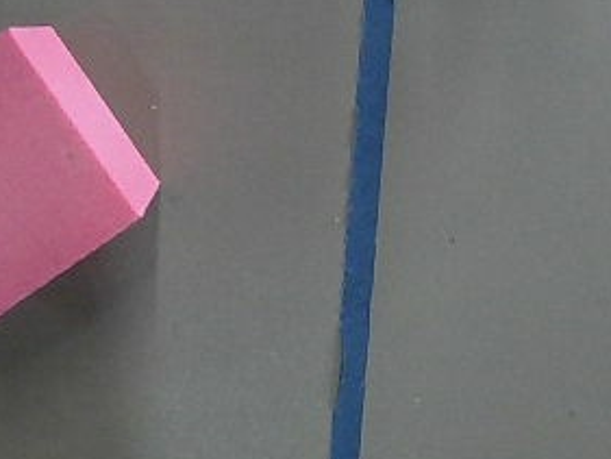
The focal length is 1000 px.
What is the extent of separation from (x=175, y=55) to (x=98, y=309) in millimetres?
88

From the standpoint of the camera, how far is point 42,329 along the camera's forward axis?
1.093ft

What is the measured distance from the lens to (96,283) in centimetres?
33.1

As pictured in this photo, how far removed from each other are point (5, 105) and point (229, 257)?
99 millimetres

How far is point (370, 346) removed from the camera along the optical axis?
1.116 feet

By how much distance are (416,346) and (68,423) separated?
0.119 m

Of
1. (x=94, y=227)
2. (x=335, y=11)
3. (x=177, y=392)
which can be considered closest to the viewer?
(x=94, y=227)

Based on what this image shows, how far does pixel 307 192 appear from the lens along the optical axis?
329mm

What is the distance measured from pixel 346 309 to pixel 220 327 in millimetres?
42

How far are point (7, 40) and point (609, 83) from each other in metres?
0.189

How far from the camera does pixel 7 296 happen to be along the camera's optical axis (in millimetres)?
269

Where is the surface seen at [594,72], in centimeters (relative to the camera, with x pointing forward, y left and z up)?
(32.6, -9.2, 5.0)

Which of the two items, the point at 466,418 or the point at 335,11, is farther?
the point at 466,418

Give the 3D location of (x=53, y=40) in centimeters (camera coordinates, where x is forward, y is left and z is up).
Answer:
(30.4, 7.8, 5.8)

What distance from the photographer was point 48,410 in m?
0.338

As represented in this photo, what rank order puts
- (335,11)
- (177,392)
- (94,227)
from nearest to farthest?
(94,227) → (335,11) → (177,392)

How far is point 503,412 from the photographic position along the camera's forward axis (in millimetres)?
346

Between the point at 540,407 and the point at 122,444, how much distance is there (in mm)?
140

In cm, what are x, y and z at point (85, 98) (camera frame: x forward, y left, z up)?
(29.6, 6.6, 3.9)

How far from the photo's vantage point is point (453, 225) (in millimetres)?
333

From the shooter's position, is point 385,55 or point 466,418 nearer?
point 385,55

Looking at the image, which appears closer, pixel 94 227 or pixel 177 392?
pixel 94 227

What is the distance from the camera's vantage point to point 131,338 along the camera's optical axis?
33.5 centimetres
